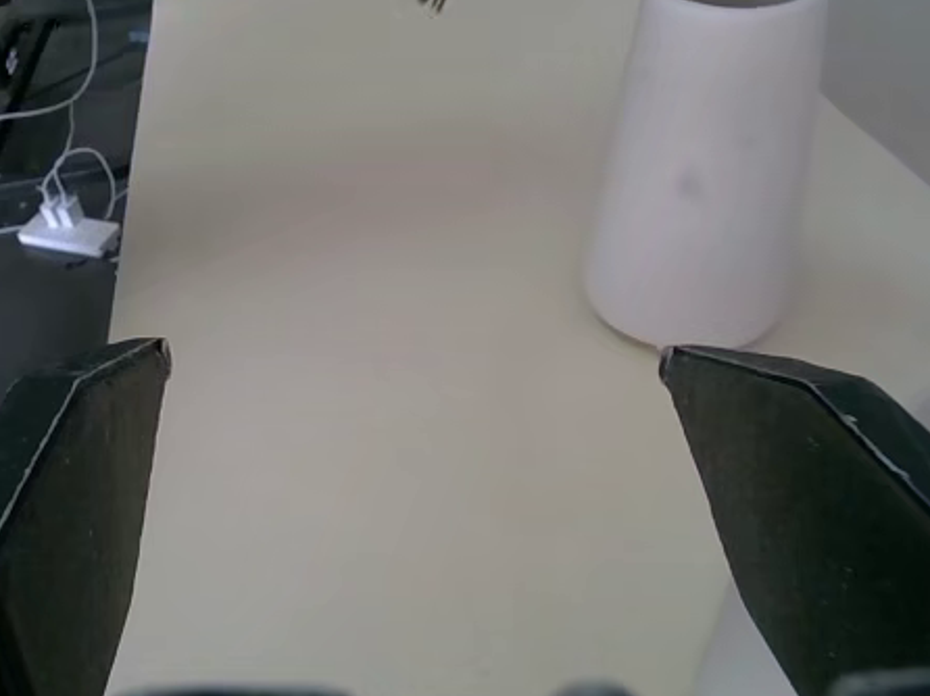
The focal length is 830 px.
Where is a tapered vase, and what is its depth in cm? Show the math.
Position in the image: (710, 153)
Edges: (616, 128), (808, 168)
Size in the image = √((808 − 616)² + (168 − 128)²) = 196 px
Physical size ≈ 6.9 cm
Depth = focal length × physical size / size in the image = 830 × 6.9 / 196 = 29.2 cm
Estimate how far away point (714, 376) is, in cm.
9.2
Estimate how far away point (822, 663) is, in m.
0.073
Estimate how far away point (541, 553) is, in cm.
27.6
